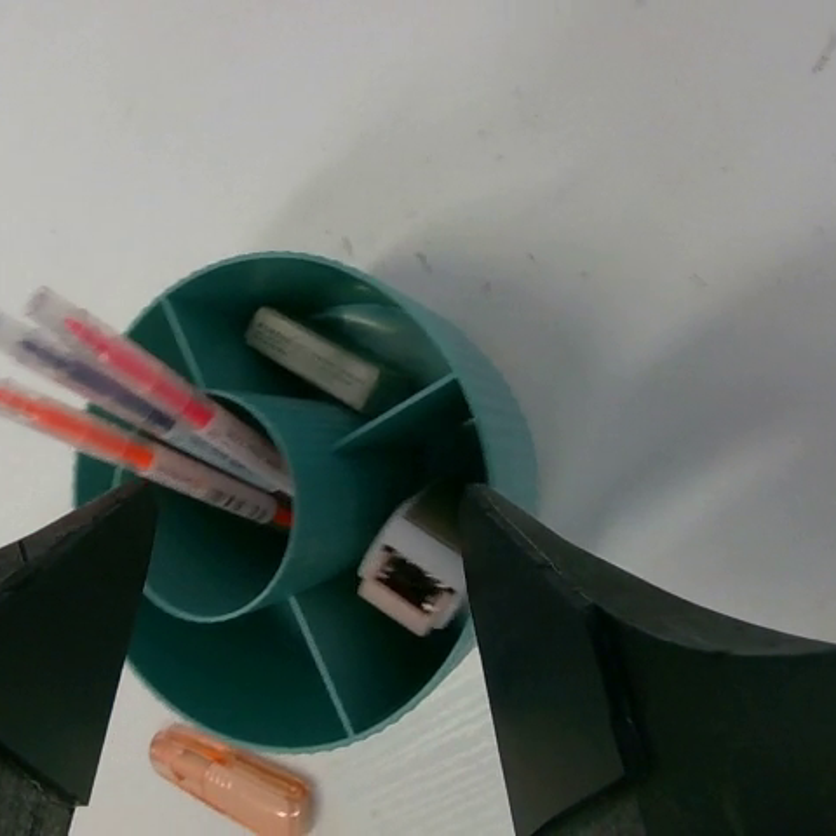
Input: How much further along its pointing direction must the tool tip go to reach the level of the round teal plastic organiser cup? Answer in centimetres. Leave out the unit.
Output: 2
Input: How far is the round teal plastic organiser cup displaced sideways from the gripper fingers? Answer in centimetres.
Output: left: 2
